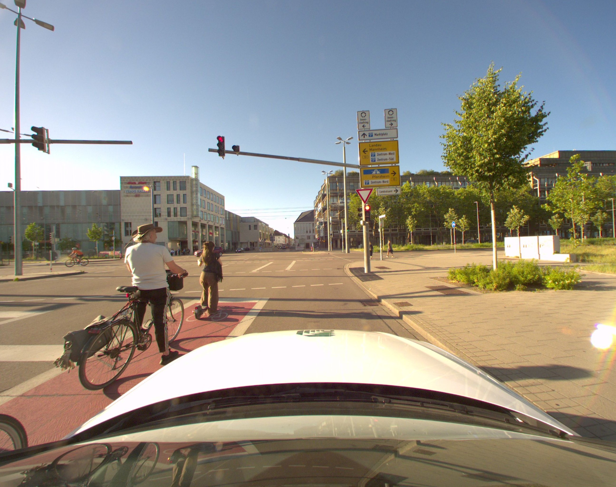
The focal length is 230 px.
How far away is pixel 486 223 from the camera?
6959 cm

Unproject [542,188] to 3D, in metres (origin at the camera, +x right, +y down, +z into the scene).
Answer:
(68.29, -15.70, 68.27)

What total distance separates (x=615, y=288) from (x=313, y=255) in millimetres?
21436

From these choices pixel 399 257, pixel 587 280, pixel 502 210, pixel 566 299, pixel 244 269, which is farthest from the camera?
pixel 502 210

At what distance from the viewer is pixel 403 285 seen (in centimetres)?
755

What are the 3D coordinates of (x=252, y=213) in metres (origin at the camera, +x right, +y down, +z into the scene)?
(-9.64, -4.53, 36.78)

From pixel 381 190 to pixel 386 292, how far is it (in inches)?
235

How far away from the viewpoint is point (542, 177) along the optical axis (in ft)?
230

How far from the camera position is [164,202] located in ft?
201

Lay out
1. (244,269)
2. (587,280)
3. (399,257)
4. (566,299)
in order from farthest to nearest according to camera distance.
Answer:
(399,257) > (244,269) > (587,280) > (566,299)

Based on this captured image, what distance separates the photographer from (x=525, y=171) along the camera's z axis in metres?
6.81

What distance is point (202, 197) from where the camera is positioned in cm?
6939

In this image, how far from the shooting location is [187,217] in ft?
202

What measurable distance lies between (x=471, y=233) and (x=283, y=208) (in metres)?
62.6

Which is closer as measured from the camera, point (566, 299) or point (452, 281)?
point (566, 299)

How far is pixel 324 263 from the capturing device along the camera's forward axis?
16.5 metres

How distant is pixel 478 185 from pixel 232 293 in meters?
8.57

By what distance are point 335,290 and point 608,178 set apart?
94.4m

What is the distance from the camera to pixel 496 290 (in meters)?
6.06

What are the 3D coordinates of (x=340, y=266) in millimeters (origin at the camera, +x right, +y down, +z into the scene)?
(1746, 1503, 14487)

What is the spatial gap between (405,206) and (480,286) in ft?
181

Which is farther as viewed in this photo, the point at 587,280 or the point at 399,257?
the point at 399,257
